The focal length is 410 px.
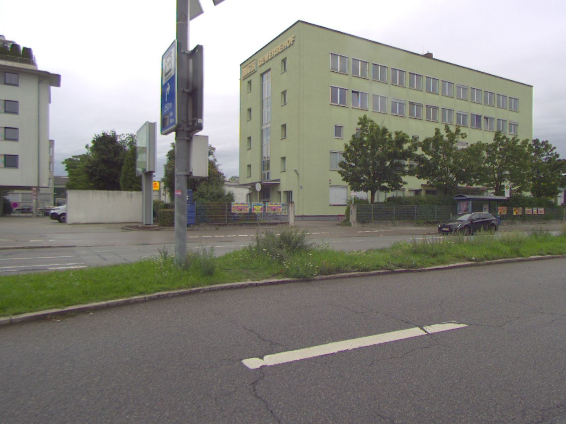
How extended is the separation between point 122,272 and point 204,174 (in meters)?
2.18

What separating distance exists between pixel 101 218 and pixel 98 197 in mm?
1463

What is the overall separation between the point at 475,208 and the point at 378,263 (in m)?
33.6

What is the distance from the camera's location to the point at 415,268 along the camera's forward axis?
9126 millimetres

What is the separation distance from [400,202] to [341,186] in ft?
32.3

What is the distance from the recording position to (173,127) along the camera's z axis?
740cm

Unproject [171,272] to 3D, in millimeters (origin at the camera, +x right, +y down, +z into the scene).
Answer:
(-1906, 994, 7034)

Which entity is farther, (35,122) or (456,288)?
(35,122)

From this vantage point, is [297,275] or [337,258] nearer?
[297,275]

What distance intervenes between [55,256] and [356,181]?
23.8 metres

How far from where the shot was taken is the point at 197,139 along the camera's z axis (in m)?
7.52

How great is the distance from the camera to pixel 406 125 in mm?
46919

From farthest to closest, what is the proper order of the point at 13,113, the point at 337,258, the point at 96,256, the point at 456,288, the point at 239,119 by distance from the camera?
the point at 239,119 > the point at 13,113 > the point at 96,256 > the point at 337,258 > the point at 456,288

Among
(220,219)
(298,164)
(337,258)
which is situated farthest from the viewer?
(298,164)

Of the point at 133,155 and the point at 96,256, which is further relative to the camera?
the point at 133,155

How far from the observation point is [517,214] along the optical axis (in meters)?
41.4

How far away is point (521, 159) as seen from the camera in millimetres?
39899

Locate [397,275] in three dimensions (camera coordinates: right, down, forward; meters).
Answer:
(2.41, 1.26, 8.47)

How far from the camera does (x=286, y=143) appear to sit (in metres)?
41.1

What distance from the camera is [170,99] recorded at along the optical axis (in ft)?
23.0

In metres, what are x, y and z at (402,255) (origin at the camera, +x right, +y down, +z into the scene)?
(2.81, 0.98, 9.56)

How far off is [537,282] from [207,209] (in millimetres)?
19850

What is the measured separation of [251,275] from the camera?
749cm
